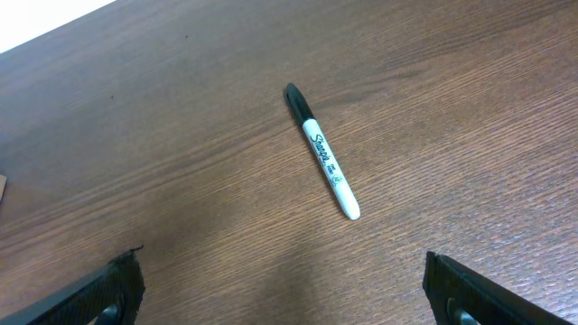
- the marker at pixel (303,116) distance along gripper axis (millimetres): 159
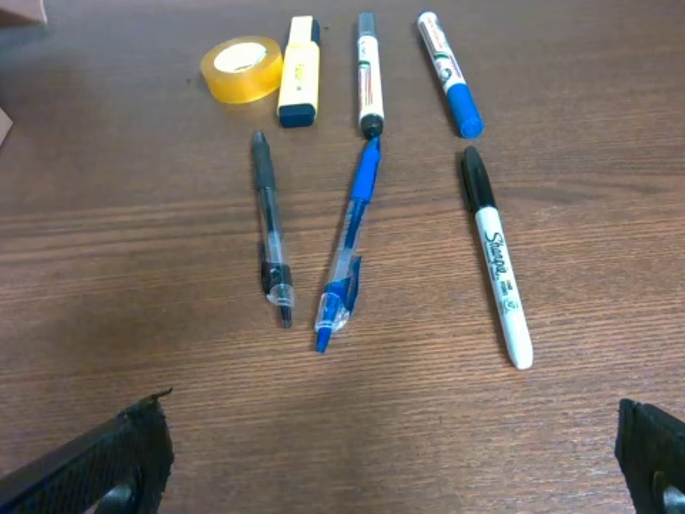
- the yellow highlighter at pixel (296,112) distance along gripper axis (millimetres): 238
